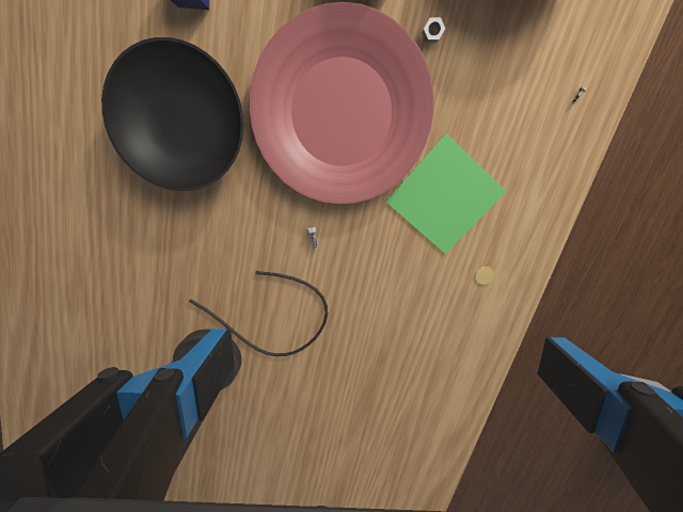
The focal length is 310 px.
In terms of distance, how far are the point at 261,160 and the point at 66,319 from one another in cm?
35.8

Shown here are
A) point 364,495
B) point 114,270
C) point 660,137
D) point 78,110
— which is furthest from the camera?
point 660,137

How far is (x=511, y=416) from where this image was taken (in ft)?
4.00

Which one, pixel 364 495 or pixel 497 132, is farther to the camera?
pixel 364 495

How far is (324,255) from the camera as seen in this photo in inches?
15.69

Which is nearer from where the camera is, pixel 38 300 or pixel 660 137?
pixel 38 300

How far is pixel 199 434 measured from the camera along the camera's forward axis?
0.48 metres

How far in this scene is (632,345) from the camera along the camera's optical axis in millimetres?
1124

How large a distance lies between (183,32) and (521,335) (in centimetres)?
55.2

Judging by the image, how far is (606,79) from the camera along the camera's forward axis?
33.7 cm

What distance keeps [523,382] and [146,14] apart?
1.44 meters

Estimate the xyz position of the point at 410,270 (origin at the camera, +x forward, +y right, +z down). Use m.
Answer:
(0.402, 0.089, 0.019)

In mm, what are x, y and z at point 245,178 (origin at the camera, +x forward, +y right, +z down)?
(374, -115, -94)

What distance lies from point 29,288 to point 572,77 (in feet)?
2.37

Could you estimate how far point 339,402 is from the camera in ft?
1.51

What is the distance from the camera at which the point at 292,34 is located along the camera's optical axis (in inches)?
12.48

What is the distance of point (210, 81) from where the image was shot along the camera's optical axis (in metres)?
0.34
